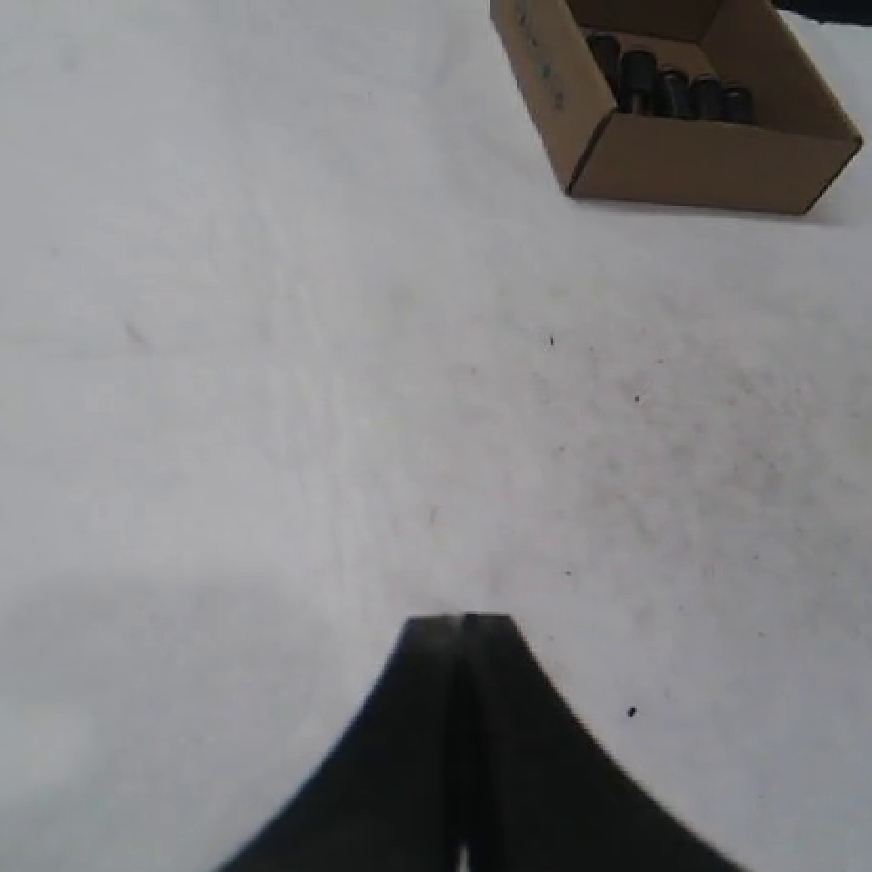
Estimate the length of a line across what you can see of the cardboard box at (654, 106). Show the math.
Physical size ~ 16.0 cm
Opposite edges: (527, 106), (840, 106)
Size in the image = 840 - 527 = 313 px
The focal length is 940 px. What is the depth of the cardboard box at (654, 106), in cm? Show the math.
Depth = focal length * physical size / size in the image = 940 * 16.0 / 313 = 48.1 cm
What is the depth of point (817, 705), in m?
0.321
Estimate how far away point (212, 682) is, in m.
0.266
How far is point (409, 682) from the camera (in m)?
0.095
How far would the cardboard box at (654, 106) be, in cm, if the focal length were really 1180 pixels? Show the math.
Depth = focal length * physical size / size in the image = 1180 * 16.0 / 313 = 60.3 cm
